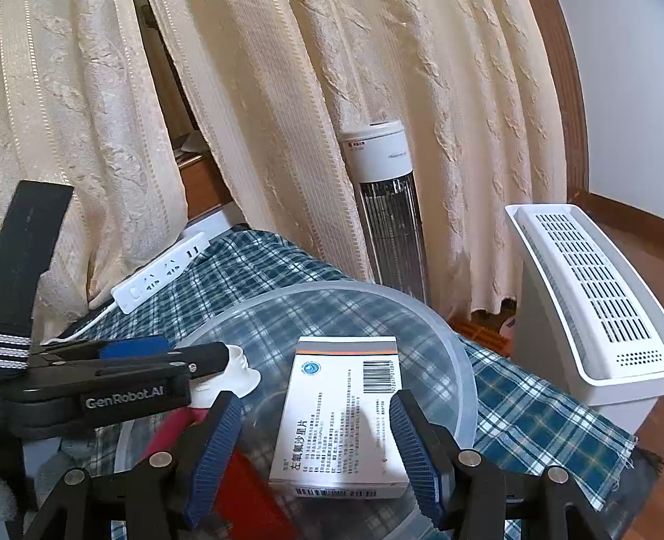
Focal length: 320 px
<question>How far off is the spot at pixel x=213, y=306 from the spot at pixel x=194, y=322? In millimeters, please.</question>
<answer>About 31 mm.</answer>
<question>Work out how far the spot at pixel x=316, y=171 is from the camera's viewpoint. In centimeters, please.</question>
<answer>About 50.6 cm.</answer>
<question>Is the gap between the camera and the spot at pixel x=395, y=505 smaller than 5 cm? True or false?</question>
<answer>False.</answer>
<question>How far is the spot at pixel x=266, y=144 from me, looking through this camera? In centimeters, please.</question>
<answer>About 52.9 cm.</answer>
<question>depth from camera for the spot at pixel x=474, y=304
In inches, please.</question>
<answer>About 43.6 in.</answer>
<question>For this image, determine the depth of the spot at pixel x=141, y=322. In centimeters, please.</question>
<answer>About 38.1 cm.</answer>
